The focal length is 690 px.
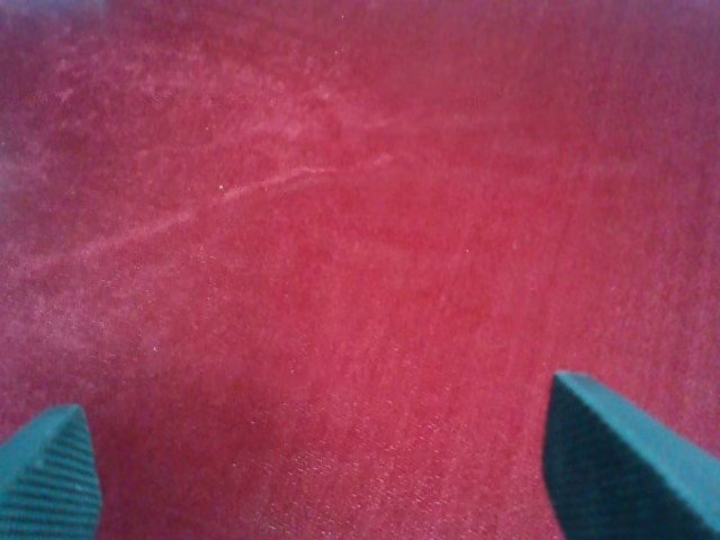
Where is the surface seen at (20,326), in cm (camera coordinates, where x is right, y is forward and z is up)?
(-19.4, 39.0, -2.4)

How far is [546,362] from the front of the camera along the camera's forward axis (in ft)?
1.253

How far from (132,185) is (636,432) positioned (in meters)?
0.402

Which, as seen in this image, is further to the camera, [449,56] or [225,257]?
[449,56]

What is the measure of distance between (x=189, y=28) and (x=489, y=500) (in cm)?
38.7

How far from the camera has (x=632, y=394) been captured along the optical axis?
0.374 m

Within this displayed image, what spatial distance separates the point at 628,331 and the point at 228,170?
0.859 ft

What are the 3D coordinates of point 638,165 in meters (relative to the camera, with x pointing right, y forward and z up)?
(0.176, 0.452, 0.077)

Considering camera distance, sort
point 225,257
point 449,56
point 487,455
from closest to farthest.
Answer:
point 487,455, point 225,257, point 449,56

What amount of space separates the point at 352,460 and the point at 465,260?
0.138m

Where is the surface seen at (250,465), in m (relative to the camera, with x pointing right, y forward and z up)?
(-0.059, 0.353, -0.092)

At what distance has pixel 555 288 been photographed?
406mm

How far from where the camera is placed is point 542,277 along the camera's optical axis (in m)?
0.409

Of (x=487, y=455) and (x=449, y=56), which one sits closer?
(x=487, y=455)

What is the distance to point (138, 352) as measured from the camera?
0.383 m

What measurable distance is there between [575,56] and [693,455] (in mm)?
470

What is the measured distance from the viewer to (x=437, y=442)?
1.177ft

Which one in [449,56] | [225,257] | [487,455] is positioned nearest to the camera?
[487,455]

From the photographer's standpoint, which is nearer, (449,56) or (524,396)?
(524,396)

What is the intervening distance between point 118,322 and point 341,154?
17.4 centimetres

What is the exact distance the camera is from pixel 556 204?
0.436 metres

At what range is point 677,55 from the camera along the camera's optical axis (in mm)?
504

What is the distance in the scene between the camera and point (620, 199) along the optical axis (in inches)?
17.26
